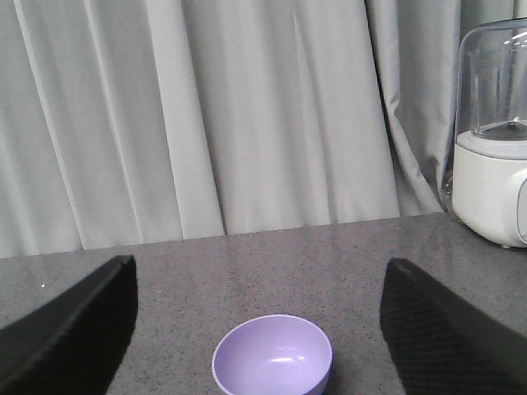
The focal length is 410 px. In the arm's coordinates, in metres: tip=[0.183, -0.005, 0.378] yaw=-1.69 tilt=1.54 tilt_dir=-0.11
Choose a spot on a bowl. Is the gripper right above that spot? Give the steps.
Bowl: pixel (272, 357)
Going straight down, the gripper lands: below the image
Error right in the image ≈ -0.017 m
Error up in the image ≈ 0.283 m
Image right, in the arm's axes = (cos(yaw), sin(yaw)) = (cos(-1.69), sin(-1.69)) = (-0.119, -0.993)
Image up, in the arm's axes = (-sin(yaw), cos(yaw)) = (0.993, -0.119)
Move = error right × image right + error up × image up = -0.017 × (-0.119, -0.993) + 0.283 × (0.993, -0.119) = (0.283, -0.017) m
Goal = tip + move = (0.183, -0.005) + (0.283, -0.017) = (0.466, -0.022) m
Distance to move = √(0.283² + (-0.017)²) = 0.284 m
Lined up (within 0.02 m)? 0.284 ≥ 0.02, so no
